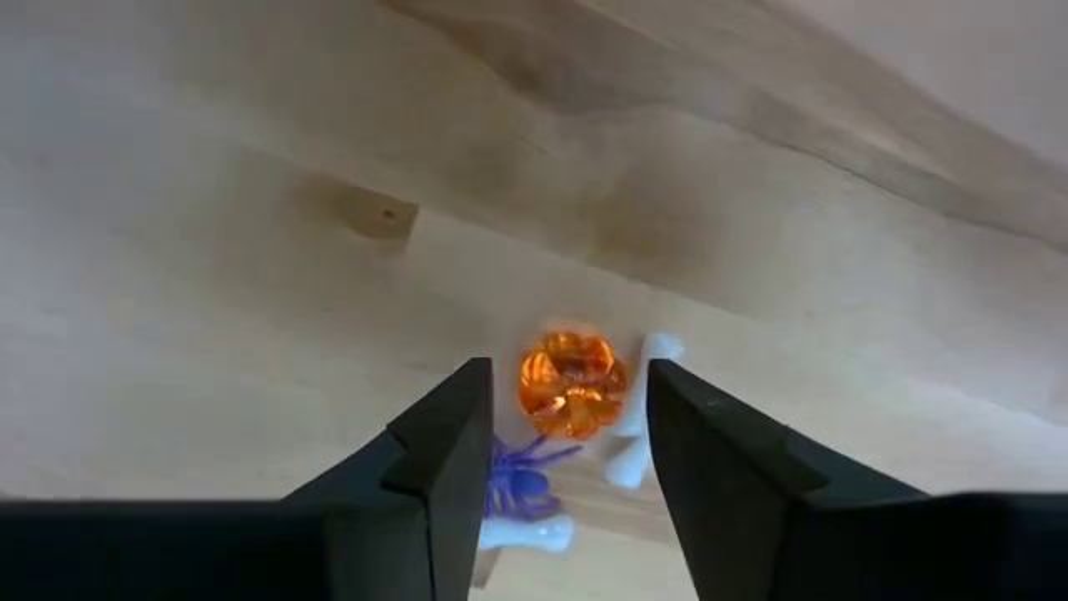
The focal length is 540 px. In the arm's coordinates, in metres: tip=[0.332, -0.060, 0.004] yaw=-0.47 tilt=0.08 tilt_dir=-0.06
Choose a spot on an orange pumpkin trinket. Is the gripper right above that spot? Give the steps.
Orange pumpkin trinket: at (571, 383)
Spot straight below the gripper: (575, 369)
Offset right in the image ≈ 0.000 m
Offset up in the image ≈ -0.004 m
Image right, in the arm's axes = (cos(yaw), sin(yaw)) = (cos(-0.47), sin(-0.47)) = (0.892, -0.453)
Image up, in the arm's axes = (-sin(yaw), cos(yaw)) = (0.453, 0.892)
Move = offset right × image right + offset up × image up = 0.000 × (0.892, -0.453) + (-0.004) × (0.453, 0.892) = (-0.002, -0.004) m
Goal = tip + move = (0.332, -0.060) + (-0.002, -0.004) = (0.330, -0.064) m
Distance to move = √((-0.002)² + (-0.004)²) = 0.004 m
Lined up (within 0.02 m)? 0.004 < 0.02, so yes
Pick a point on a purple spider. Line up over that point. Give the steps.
Purple spider: at (521, 478)
Spot straight below the gripper: (575, 369)
Offset right in the image ≈ -0.011 m
Offset up in the image ≈ -0.028 m
Image right, in the arm's axes = (cos(yaw), sin(yaw)) = (cos(-0.47), sin(-0.47)) = (0.892, -0.453)
Image up, in the arm's axes = (-sin(yaw), cos(yaw)) = (0.453, 0.892)
Move = offset right × image right + offset up × image up = -0.011 × (0.892, -0.453) + (-0.028) × (0.453, 0.892) = (-0.022, -0.020) m
Goal = tip + move = (0.332, -0.060) + (-0.022, -0.020) = (0.310, -0.080) m
Distance to move = √((-0.022)² + (-0.020)²) = 0.030 m
Already lined up (within 0.02 m)? 0.030 ≥ 0.02, so no
